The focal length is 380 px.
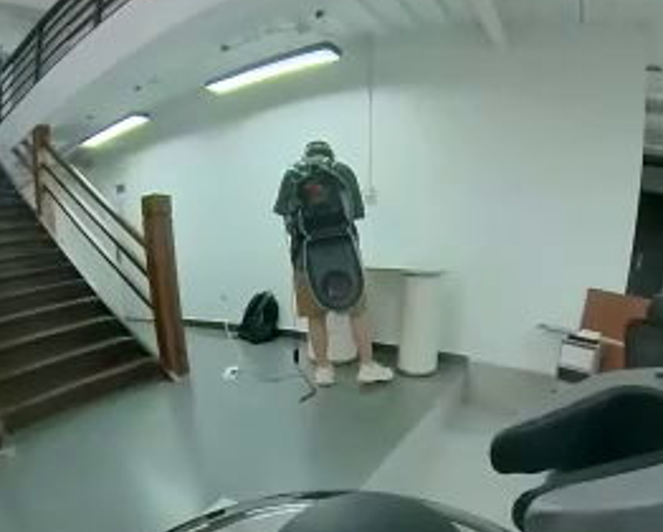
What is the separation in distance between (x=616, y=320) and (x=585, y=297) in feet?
0.926

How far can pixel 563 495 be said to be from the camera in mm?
106

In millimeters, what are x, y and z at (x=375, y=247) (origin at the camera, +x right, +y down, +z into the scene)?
(356, -162, 3222)

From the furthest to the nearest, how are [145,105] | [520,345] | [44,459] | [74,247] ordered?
1. [145,105]
2. [74,247]
3. [520,345]
4. [44,459]

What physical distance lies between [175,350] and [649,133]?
5161 millimetres

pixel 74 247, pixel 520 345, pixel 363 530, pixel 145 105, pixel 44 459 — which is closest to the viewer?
pixel 363 530

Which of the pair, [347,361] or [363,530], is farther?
[347,361]

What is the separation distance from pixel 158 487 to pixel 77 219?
9.723 feet

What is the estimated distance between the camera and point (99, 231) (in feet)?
10.959

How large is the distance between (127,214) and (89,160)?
4.231 feet

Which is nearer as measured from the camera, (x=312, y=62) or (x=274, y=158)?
(x=312, y=62)

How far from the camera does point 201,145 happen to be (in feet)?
13.748

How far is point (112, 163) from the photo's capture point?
16.628ft

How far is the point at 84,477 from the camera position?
4.696 ft

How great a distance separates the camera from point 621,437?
0.476ft

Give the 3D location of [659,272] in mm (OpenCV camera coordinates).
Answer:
(5130, -312, 5087)

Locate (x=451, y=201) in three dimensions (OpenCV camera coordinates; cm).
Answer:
(87.9, -51.1, 291.3)

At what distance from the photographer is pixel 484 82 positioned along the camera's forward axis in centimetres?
277.8

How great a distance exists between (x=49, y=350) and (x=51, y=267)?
108.4cm

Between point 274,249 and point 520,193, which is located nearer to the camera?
point 520,193

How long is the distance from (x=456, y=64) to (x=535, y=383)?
2.434m

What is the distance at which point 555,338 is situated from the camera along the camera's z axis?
2.505 metres

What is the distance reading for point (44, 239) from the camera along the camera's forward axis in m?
3.458
